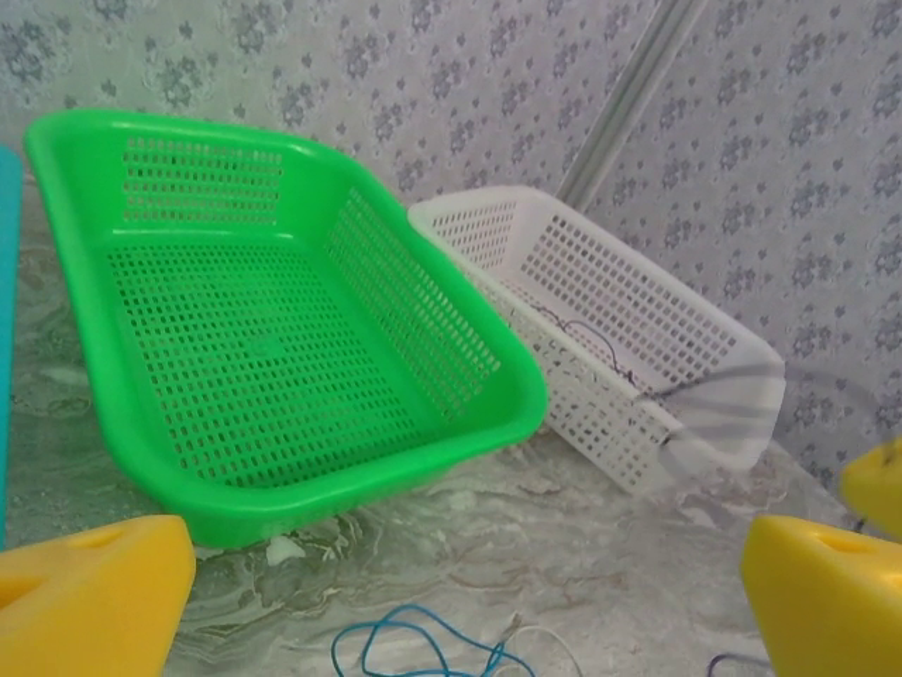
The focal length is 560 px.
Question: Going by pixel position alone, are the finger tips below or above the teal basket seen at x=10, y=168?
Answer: below

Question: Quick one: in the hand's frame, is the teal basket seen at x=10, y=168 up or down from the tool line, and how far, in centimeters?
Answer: 2.4 cm up

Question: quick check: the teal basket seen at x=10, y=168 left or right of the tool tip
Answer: left

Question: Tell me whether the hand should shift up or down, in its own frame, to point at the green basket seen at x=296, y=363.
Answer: down

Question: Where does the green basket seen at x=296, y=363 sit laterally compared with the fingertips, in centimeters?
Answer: 13.1 cm left

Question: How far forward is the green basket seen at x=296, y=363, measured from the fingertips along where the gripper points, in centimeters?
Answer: 31.2 cm

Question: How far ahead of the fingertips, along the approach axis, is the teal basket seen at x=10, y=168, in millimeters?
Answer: 258 mm

